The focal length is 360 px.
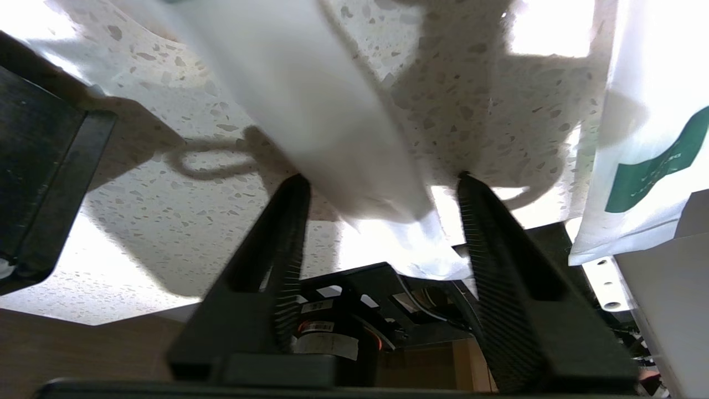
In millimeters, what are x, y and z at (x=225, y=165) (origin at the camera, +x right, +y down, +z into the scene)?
(-45, -13, 124)

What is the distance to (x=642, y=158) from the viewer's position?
3.58 inches

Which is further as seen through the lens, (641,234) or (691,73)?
(641,234)

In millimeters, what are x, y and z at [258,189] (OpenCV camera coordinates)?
(-36, -5, 136)

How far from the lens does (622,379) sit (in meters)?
0.07

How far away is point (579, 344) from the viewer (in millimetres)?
71

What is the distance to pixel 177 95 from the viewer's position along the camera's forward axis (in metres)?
0.10

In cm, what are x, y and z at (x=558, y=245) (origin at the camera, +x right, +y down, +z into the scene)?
(14.9, 3.1, 26.1)

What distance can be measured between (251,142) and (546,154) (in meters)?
0.10

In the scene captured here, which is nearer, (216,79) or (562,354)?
(562,354)

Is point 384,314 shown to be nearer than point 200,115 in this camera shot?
No

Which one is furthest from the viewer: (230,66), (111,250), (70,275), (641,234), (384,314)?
(384,314)

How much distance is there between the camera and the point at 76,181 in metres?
0.08

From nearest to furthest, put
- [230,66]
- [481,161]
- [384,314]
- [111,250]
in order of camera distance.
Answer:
1. [230,66]
2. [481,161]
3. [111,250]
4. [384,314]

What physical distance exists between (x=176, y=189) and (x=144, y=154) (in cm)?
2.1

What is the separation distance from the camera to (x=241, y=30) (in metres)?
0.08

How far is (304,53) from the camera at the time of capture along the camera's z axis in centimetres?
8.7

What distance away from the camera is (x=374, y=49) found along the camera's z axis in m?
0.09

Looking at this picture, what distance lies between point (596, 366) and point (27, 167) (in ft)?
0.41

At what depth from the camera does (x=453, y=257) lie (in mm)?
169

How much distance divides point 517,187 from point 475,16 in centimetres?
7.2

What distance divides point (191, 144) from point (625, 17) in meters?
0.12
